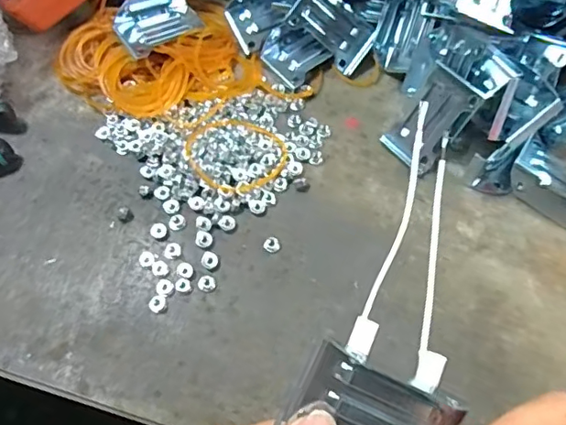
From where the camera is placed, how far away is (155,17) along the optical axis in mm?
356

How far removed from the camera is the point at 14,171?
12.81 inches

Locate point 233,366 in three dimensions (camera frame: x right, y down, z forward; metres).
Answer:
(-0.026, 0.080, 0.283)

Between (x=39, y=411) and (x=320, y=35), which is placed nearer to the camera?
(x=320, y=35)

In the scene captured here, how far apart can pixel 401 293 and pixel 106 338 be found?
16.2 cm

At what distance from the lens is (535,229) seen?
31.5 centimetres

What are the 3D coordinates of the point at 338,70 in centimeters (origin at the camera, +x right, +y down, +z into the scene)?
(3.7, -9.6, 36.0)

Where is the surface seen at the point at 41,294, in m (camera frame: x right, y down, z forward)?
(-0.135, 0.046, 0.295)

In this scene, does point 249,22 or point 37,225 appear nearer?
point 37,225

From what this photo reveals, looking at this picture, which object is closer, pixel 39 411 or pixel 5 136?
pixel 5 136

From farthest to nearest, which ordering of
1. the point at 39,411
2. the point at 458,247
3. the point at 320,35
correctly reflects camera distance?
1. the point at 39,411
2. the point at 320,35
3. the point at 458,247

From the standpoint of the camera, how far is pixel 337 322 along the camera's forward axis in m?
0.293

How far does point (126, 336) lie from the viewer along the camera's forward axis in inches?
11.33

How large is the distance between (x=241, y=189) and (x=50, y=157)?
12.6 cm

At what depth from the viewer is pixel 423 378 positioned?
203 millimetres

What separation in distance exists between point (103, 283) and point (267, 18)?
20.9cm

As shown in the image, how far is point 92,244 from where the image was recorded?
1.012 feet

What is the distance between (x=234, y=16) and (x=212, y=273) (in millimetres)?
183

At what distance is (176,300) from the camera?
0.964ft

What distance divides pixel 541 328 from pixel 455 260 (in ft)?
0.177

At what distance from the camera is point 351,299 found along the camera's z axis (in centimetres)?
29.8

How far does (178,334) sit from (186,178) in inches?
3.61

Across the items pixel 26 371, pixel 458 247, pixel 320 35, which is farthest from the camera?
pixel 320 35
